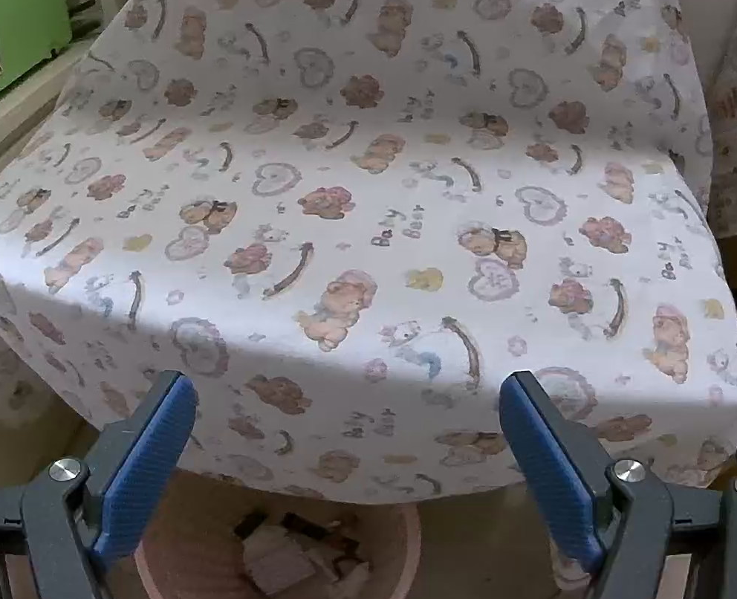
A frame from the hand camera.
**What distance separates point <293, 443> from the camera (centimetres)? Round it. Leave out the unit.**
25

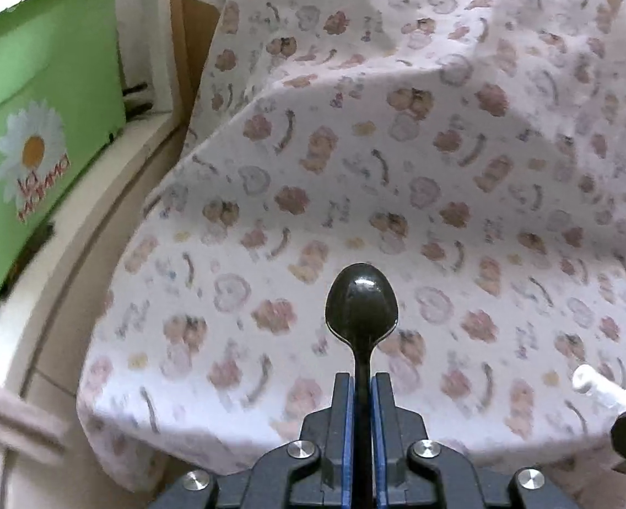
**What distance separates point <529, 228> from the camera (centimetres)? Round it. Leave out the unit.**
33

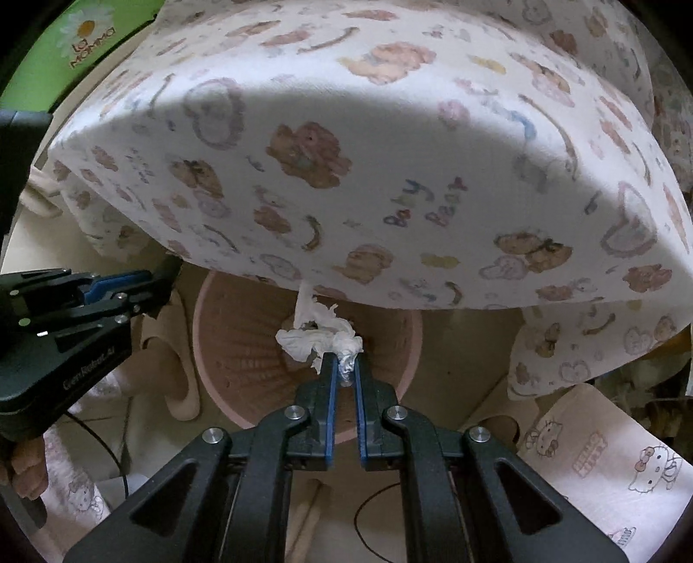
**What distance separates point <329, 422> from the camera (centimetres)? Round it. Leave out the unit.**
8

